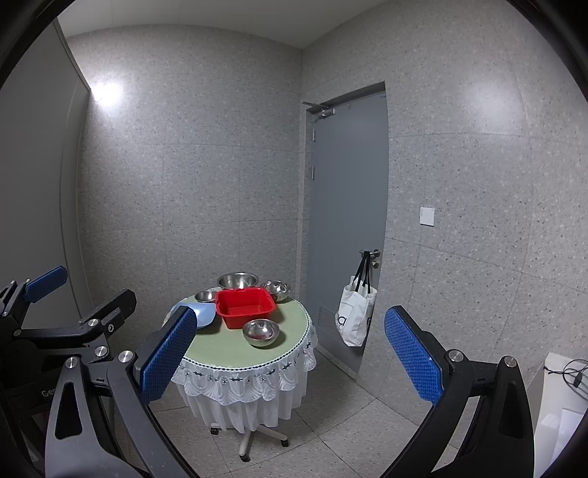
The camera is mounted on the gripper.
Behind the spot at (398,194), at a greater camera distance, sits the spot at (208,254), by 1.9 ft.
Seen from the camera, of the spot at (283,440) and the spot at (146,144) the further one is the spot at (146,144).
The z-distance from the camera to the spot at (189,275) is 5.3 ft.
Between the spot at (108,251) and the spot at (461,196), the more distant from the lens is the spot at (108,251).
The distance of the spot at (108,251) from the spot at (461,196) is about 7.0 ft.
